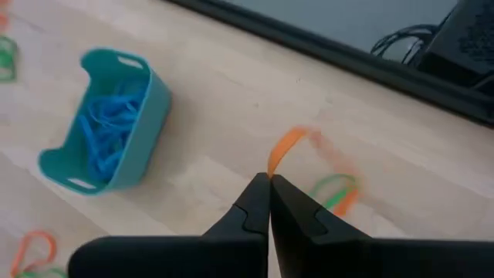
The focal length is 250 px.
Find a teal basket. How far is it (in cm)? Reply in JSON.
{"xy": [112, 66], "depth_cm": 29.8}
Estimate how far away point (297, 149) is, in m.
0.271
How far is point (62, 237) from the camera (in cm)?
31.2
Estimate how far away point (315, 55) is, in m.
0.279
